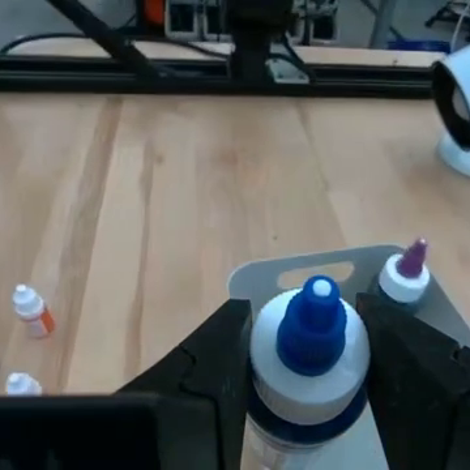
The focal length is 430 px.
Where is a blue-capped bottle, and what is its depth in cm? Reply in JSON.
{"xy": [310, 342], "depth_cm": 8.4}
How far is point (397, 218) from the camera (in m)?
0.442
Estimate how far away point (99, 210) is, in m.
0.411
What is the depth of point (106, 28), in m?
0.521
